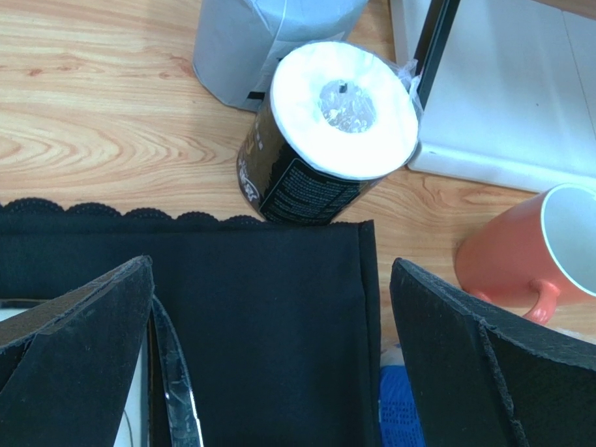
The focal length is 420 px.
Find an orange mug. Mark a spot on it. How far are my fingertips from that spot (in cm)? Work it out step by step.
Where the fingertips would meet: pixel (271, 270), depth ≈ 14.9 cm
Orange mug: pixel (550, 257), depth ≈ 27.6 cm
Ahead = object depth − fingertip depth = 27.6 − 14.9 = 12.7 cm
Right of the fingertips ≈ 18.3 cm
Down from the fingertips ≈ 0.8 cm
Distance = √(ahead² + right² + down²) = √(12.7² + 18.3² + 0.8²) = 22.3 cm
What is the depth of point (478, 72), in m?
0.434
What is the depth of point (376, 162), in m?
0.254
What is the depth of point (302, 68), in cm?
26.1
